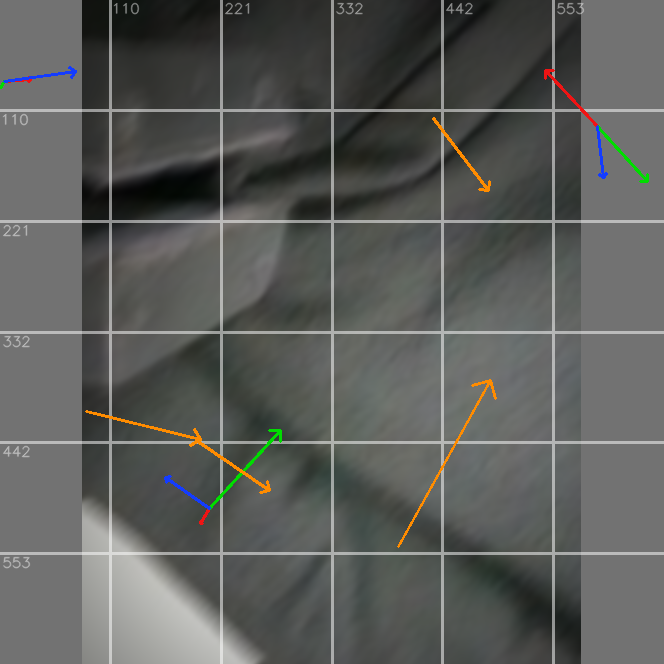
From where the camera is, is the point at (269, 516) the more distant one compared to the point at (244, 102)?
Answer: yes
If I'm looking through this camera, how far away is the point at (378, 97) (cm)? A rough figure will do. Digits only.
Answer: 15
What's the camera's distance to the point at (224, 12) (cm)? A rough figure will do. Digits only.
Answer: 15
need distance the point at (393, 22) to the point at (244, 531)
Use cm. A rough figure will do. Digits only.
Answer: 7
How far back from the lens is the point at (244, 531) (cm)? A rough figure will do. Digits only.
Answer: 15
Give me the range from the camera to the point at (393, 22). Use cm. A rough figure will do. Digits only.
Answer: 15
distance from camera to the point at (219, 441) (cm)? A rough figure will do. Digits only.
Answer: 15
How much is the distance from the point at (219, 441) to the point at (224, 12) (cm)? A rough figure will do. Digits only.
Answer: 6
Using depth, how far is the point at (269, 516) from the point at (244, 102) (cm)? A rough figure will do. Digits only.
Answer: 7
